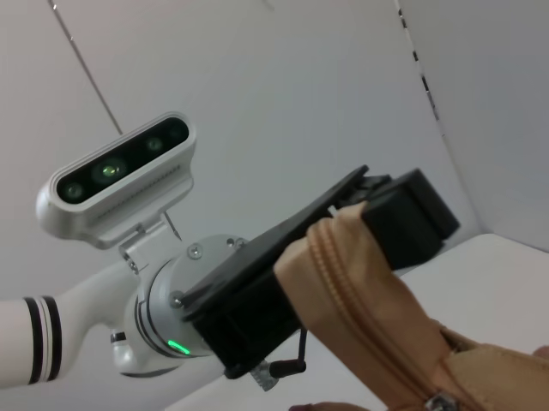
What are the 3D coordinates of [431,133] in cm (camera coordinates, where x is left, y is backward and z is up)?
(-21.9, -75.9, 10.8)

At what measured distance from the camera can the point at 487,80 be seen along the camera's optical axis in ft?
2.03

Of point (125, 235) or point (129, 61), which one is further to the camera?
point (129, 61)

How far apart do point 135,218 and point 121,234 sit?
0.01 m

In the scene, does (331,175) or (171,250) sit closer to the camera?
(171,250)

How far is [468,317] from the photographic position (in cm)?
60.7

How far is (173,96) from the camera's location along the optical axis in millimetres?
664

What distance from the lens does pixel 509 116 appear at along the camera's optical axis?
612mm

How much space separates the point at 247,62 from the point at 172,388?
0.46 metres

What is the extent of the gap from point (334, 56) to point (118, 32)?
27.7 cm

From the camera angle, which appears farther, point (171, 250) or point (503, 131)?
point (503, 131)

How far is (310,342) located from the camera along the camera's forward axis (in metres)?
0.70

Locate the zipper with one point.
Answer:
(359,330)

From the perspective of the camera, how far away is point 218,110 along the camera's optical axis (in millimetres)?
680

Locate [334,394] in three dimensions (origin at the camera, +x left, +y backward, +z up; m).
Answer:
(-0.060, -0.586, -0.211)

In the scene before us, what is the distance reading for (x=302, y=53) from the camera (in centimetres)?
69.3

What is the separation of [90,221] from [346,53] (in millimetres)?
522

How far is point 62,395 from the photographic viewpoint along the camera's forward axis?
2.293ft
